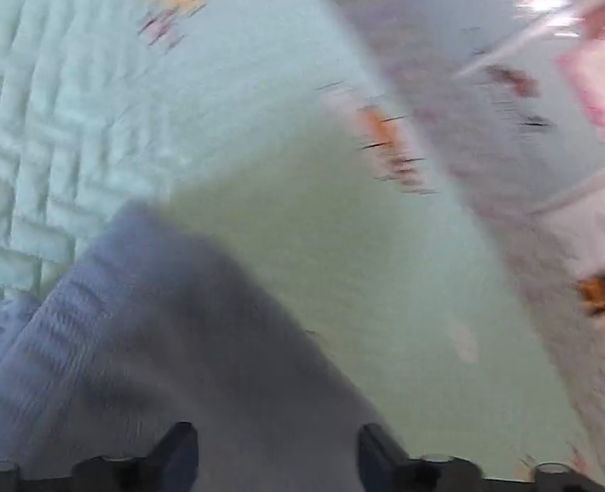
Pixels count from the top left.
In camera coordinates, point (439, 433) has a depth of 14.0 in.
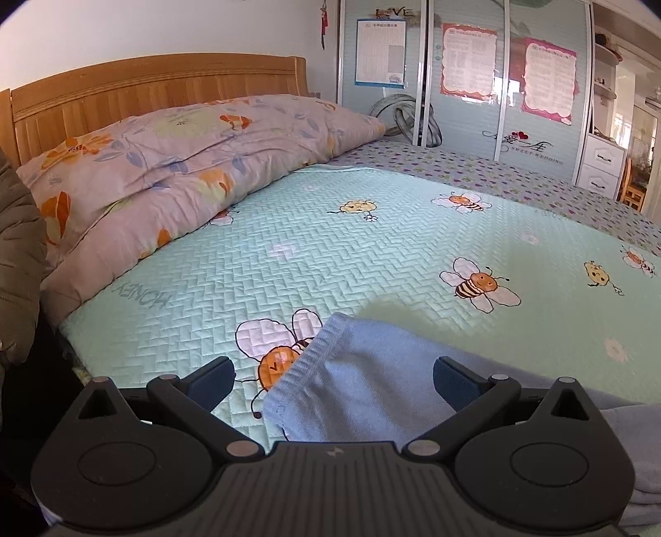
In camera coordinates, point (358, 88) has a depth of 88.8 in.
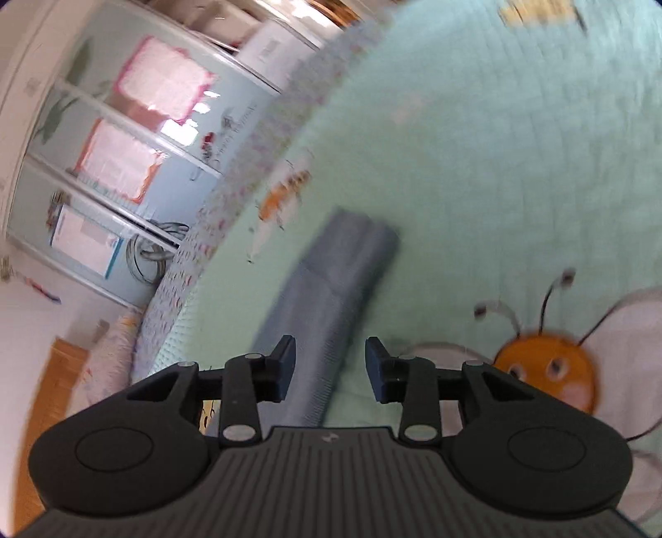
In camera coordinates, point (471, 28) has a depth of 9.8 in.
